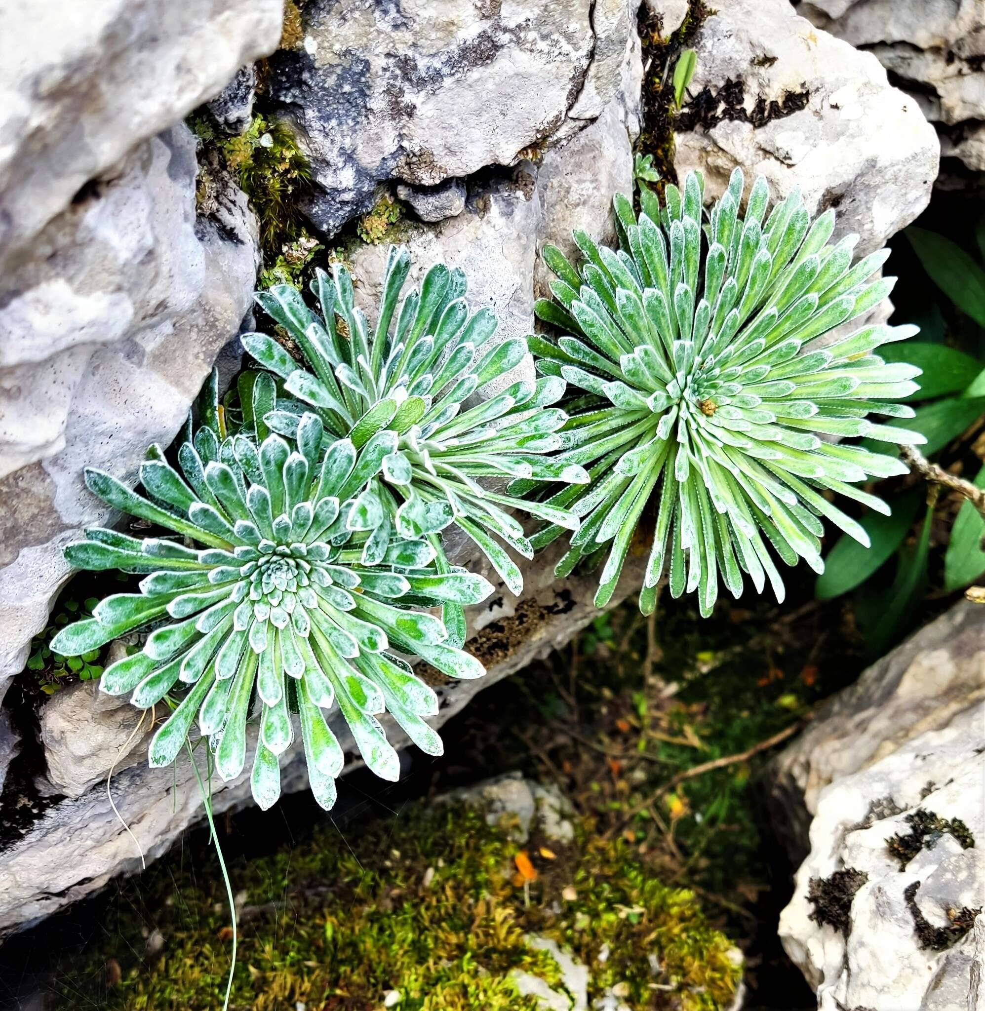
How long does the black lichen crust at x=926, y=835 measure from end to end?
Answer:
About 25 mm.
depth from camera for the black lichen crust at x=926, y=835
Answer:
About 393 mm.
